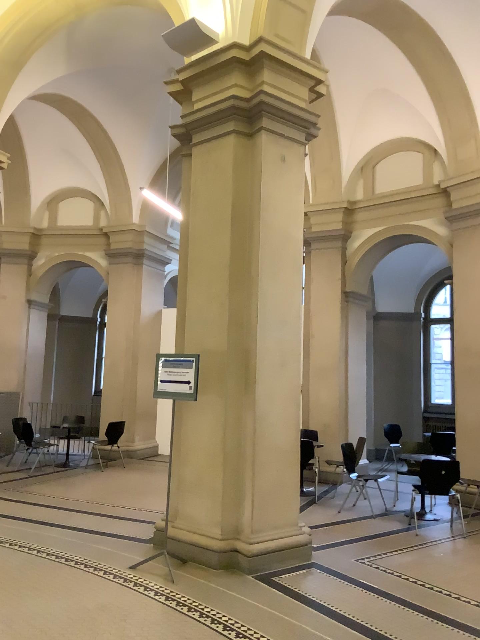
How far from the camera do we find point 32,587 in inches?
155

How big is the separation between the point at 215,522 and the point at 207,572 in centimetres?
46

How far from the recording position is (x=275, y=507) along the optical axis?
4816 millimetres

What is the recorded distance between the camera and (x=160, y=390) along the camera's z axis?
4.68m

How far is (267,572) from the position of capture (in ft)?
14.2

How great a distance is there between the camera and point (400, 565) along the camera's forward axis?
4629 mm

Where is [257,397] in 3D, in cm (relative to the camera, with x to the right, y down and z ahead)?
(15, 72, 482)

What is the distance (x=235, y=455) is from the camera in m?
4.74

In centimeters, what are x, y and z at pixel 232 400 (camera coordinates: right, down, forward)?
(-8, 74, 482)

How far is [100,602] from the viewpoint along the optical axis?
3730mm

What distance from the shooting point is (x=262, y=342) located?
4891mm

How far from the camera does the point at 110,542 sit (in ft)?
16.1

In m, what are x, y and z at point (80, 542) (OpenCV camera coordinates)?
(-1.47, 2.05, 4.88)

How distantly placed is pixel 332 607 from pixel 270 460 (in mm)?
1374
